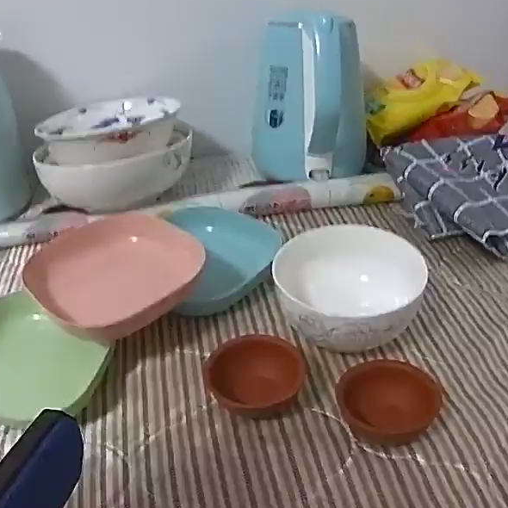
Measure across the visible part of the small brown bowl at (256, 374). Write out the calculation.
True size ~ 7.3 cm
Edge pixels: (203, 375), (306, 375)
Size in the image = 306 - 203 = 103 px
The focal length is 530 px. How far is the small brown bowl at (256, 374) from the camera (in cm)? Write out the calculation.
Distance from the camera = focal length * true size / size in the image = 530 * 7.3 / 103 = 37.6 cm
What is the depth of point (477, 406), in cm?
37.3
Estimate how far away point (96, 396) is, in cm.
37.2
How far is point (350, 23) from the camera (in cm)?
56.7
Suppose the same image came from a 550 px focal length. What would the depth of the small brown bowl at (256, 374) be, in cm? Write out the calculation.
Distance from the camera = focal length * true size / size in the image = 550 * 7.3 / 103 = 39.0 cm
